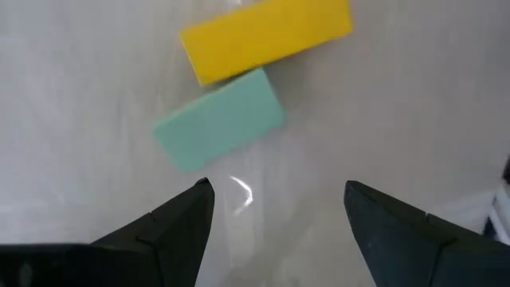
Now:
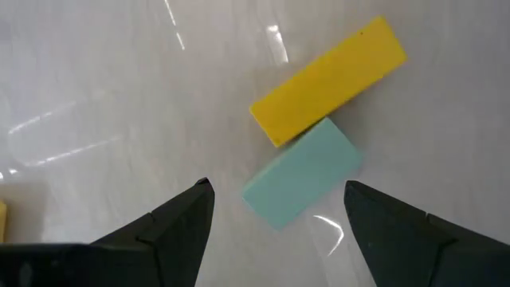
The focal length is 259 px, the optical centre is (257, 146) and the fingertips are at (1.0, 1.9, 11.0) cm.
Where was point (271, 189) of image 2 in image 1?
[186, 131]
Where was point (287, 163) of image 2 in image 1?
[209, 106]
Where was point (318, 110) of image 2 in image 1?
[256, 56]
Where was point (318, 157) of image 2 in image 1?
[242, 108]
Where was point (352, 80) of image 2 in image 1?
[296, 33]
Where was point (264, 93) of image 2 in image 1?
[199, 23]
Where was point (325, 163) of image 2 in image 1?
[248, 116]
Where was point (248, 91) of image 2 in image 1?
[181, 13]
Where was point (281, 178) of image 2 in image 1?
[199, 122]
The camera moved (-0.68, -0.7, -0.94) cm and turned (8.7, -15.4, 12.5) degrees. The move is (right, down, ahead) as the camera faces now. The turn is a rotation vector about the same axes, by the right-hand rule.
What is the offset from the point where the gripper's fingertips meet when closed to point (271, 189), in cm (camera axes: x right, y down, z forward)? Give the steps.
In image 1: (186, 131)
Lens distortion: small
Without the rotation = (186, 131) rotated by (-8.7, 15.4, -12.5) degrees = (259, 178)
Parallax in x = 259 − 271 = -12 px
Pixels from centre = 259 − 257 = 2 px
Depth = (focal length × move right − pixels from centre × move ahead) ÷ parallax = (259 × (-0.68) − 2 × (-0.94)) ÷ (-12) = (-176.12 − (-1.88)) ÷ (-12) = -174.24 ÷ (-12) = 14.5 cm
Right of the camera = (x − centre x) × depth ÷ focal length = (271 − 257) × 14.5 ÷ 259 = 0.8 cm
Down from the camera = (y − centre y) × depth ÷ focal length = (189 − 146) × 14.5 ÷ 259 = 2.4 cm
From the fingertips = (right, down, depth) − fingertips = (0.8, 2.4, 14.5) − (1.0, 1.9, 11.0) = (-0.2, 0.5, 3.5) cm
Would closing now pinch that exact spot? no
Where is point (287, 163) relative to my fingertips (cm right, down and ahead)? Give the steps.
In image 1: (209, 106)
Lens distortion: small, but the shift is too small to rely on once the turn is undone
Estimated depth ≈ 14.1 cm
Right of the camera = (x − centre x) × depth ÷ focal length = (287 − 257) × 14.1 ÷ 259 = 1.6 cm
Down from the camera = (y − centre y) × depth ÷ focal length = (163 − 146) × 14.1 ÷ 259 = 0.9 cm
From the fingertips = (right, down, depth) − fingertips = (1.6, 0.9, 14.1) − (1.0, 1.9, 11.0) = (0.6, -1.0, 3.1) cm
Would closing now pinch that exact spot? no
